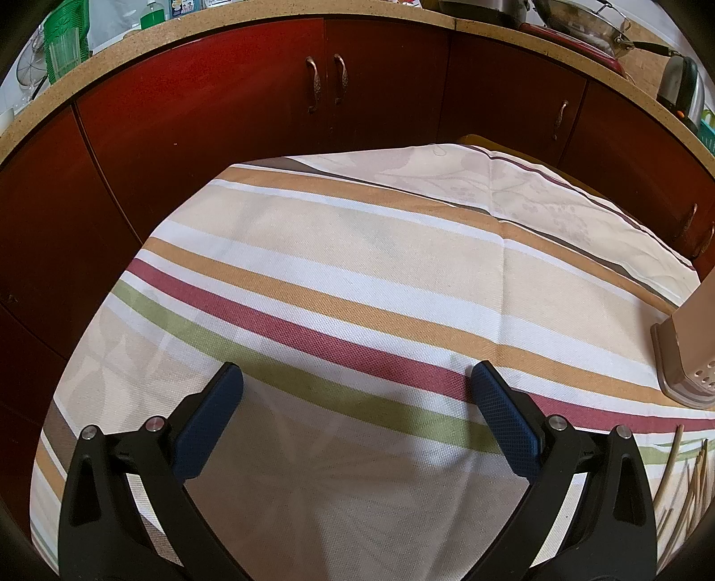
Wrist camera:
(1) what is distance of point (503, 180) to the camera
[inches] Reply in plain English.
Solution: Relative to the camera, point (503, 180) sits at a depth of 9.6 inches.
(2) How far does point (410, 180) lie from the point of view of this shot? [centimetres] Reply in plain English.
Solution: Point (410, 180) appears at a camera distance of 23.1 centimetres.
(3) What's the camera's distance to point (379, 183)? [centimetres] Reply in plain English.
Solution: The z-distance from the camera to point (379, 183) is 22.5 centimetres.
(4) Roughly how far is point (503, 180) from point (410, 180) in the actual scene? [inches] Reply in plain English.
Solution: Going straight from point (503, 180) to point (410, 180) covers 4.2 inches.
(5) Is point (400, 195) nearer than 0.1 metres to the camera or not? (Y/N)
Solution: N.
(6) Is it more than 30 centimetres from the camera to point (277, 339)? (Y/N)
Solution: N.
